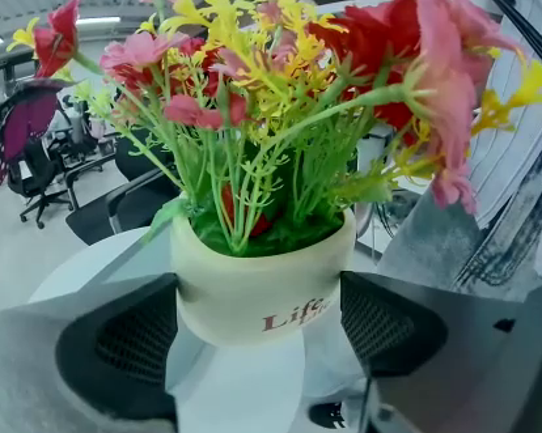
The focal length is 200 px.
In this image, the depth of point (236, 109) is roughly 5.7 cm.
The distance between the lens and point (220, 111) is 5.7 cm.
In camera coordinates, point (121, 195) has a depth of 61.3 cm.
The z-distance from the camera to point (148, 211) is 87.2 cm.
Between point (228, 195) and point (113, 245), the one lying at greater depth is point (113, 245).
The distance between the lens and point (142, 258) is 35.4 cm.
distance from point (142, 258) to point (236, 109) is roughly 40.4 cm
